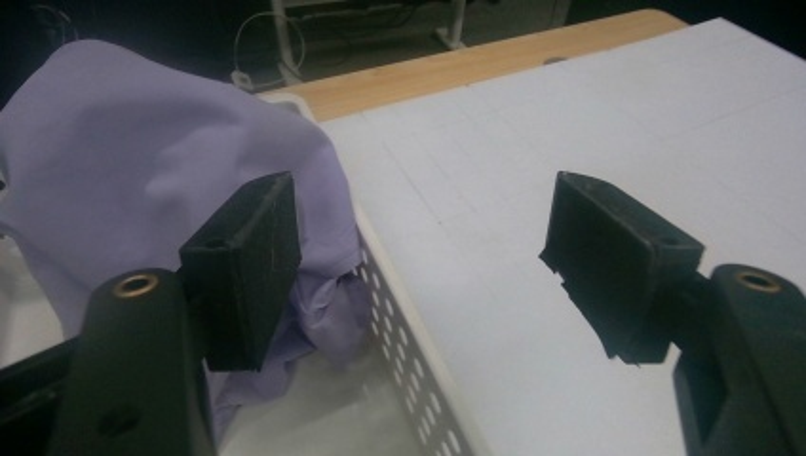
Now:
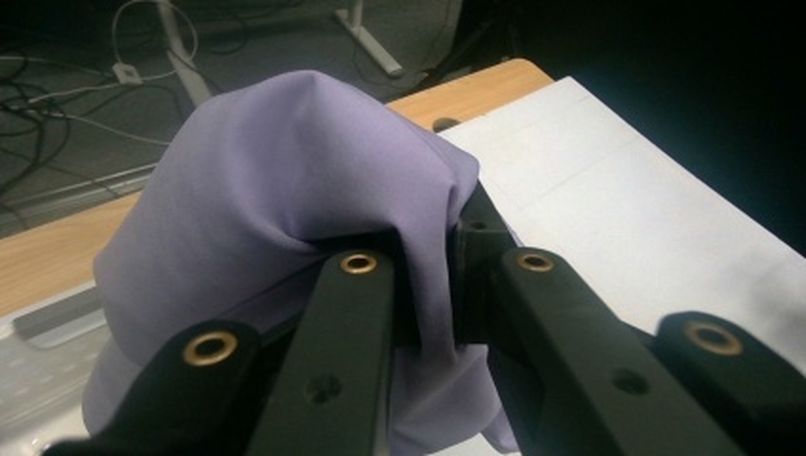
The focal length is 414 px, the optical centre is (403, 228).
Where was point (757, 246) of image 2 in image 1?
out of view
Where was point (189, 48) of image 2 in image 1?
[296, 58]
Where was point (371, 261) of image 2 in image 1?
on the gripper
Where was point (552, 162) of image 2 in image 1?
[702, 97]
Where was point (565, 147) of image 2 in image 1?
[720, 83]
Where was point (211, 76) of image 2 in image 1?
hidden
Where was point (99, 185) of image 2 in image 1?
hidden
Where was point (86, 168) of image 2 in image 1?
hidden
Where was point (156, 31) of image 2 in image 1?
[271, 46]
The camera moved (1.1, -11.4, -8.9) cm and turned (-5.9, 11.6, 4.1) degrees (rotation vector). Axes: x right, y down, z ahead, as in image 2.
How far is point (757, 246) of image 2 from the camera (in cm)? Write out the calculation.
Match in image 1: out of view, so can't triangulate
Depth ≈ 52.8 cm
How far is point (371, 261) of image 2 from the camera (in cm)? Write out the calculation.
Match in image 1: it moves with the camera, so can't triangulate
Depth ≈ 7.9 cm
